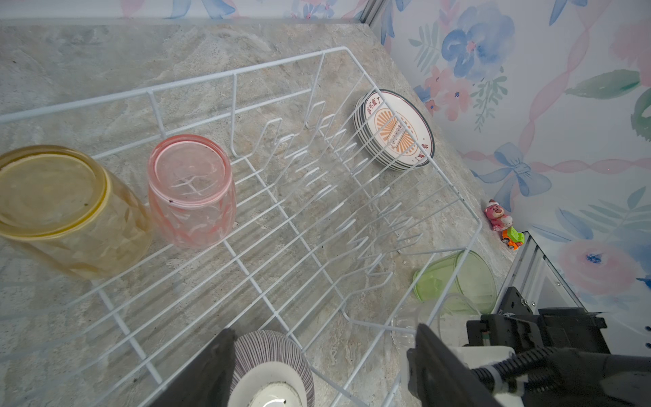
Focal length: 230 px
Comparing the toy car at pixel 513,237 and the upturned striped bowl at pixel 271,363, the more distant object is the toy car.
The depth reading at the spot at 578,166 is 51.2 cm.
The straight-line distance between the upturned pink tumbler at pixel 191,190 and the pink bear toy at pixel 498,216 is 63.1 cm.
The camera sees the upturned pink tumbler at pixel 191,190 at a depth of 18.5 cm.
